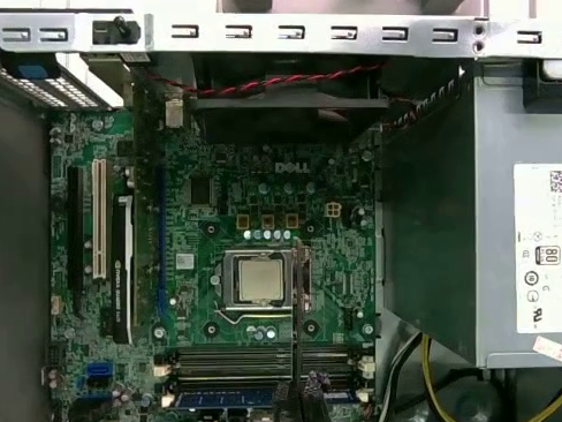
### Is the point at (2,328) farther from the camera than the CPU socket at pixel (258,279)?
No.

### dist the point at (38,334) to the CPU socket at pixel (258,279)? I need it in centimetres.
The distance is about 16.2cm.

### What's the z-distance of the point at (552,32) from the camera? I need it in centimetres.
Close to 20.2cm.

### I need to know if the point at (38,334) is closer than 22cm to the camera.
No.

